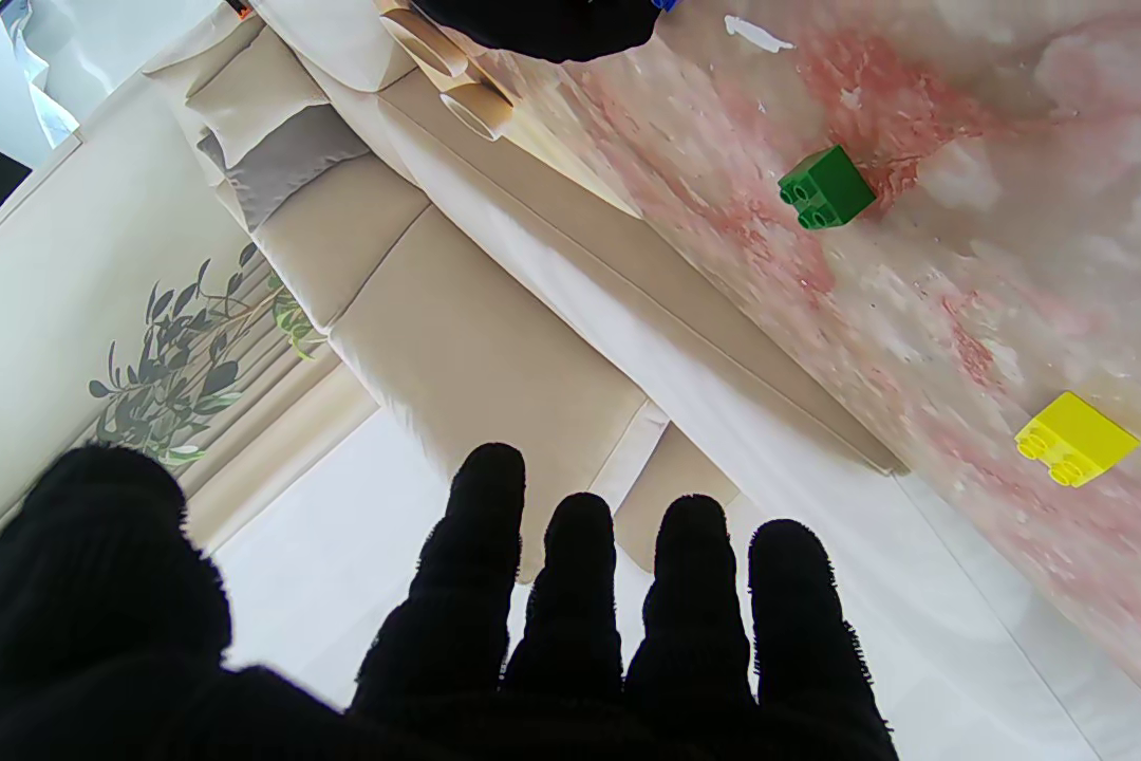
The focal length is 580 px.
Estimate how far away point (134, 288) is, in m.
0.805
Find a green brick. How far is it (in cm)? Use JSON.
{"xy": [824, 187], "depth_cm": 26.0}
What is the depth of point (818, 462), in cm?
51.2
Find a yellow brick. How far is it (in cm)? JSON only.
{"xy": [1073, 437], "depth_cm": 24.4}
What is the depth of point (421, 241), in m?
0.697
